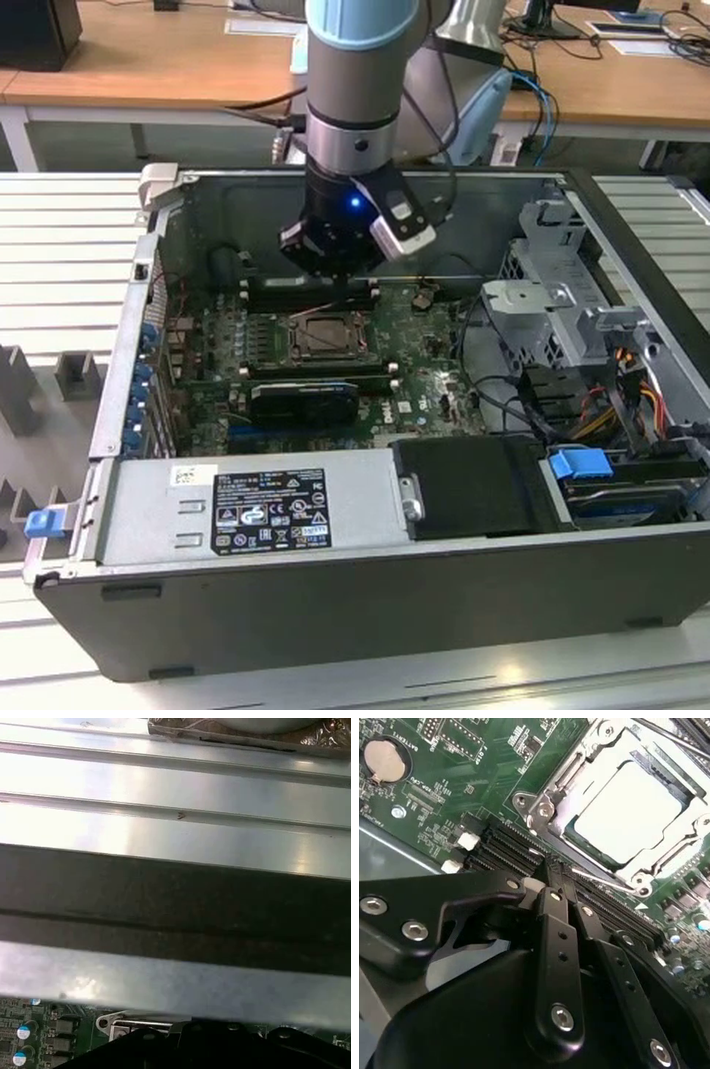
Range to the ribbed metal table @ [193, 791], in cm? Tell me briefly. The ribbed metal table @ [193, 791] lies at roughly 21.9 cm from the camera.
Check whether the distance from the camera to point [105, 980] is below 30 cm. Yes.
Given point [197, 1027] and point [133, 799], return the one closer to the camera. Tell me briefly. Between point [197, 1027] and point [133, 799], the one more in the foreground is point [197, 1027].
